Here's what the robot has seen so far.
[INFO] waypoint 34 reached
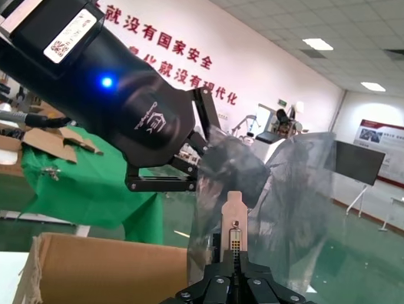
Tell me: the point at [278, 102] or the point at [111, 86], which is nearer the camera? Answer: point at [111, 86]
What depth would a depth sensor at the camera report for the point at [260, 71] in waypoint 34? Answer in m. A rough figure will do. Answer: 7.0
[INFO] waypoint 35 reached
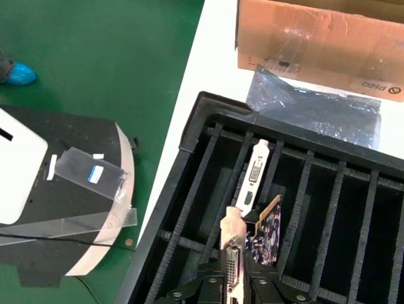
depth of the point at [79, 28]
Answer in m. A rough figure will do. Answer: 1.6
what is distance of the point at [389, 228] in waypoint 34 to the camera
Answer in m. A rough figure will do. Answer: 6.2
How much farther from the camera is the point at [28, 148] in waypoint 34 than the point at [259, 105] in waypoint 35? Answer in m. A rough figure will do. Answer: 0.8
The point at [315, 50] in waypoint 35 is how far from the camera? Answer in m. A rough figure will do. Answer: 0.5
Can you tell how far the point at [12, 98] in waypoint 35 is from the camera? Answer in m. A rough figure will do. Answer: 1.4
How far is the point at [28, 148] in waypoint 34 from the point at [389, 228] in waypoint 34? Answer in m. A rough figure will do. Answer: 7.0
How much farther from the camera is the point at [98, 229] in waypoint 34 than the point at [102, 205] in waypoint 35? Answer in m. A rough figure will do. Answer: 0.5
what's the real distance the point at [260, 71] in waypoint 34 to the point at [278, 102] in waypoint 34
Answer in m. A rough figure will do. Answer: 0.9
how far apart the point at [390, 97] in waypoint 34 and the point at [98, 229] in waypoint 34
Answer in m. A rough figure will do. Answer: 7.7
